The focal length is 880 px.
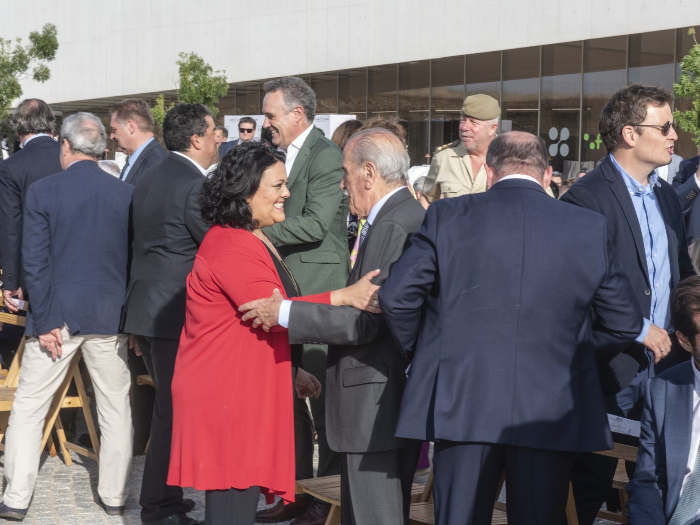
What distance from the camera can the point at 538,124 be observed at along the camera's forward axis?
2308 cm

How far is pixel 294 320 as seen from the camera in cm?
355

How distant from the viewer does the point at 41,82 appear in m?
37.3

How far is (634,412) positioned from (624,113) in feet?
4.90

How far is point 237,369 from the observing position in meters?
3.56

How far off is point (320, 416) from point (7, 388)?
7.82 ft

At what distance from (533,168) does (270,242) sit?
1.24 m

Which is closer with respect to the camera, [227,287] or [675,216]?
[227,287]

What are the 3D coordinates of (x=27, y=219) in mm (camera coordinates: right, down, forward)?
(-1879, -252, 5131)

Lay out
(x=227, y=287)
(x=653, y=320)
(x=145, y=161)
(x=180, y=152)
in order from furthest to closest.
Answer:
(x=145, y=161) → (x=180, y=152) → (x=653, y=320) → (x=227, y=287)

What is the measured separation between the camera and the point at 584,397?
10.7 ft

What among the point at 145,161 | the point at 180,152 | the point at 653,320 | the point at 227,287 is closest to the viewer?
the point at 227,287

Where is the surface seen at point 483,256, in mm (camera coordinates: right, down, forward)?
(485, -20, 3167)

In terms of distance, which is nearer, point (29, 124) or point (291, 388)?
point (291, 388)

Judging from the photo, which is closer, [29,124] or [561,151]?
[29,124]

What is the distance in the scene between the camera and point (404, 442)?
3.62 meters

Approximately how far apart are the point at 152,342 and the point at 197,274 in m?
1.57

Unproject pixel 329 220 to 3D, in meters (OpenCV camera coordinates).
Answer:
(-0.12, -0.25, 5.24)

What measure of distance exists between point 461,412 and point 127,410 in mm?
2813

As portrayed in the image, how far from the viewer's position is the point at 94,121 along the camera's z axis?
17.8 ft

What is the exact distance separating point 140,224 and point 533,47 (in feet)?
62.2

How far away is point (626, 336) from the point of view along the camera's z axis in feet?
11.1

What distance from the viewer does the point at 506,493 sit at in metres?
3.24
